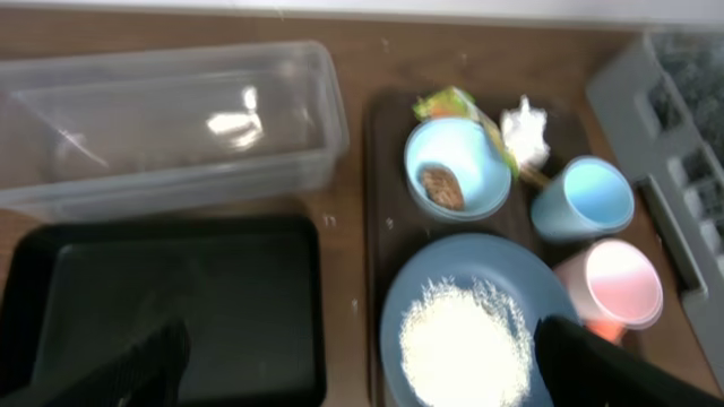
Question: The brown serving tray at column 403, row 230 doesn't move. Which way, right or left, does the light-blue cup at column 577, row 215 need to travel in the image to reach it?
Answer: left

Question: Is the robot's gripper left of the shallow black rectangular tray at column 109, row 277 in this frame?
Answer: No

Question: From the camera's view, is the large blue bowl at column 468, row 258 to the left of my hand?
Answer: No

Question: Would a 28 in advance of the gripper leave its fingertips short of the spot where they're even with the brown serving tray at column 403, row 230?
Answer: No

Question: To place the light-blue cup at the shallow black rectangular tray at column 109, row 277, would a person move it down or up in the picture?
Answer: down

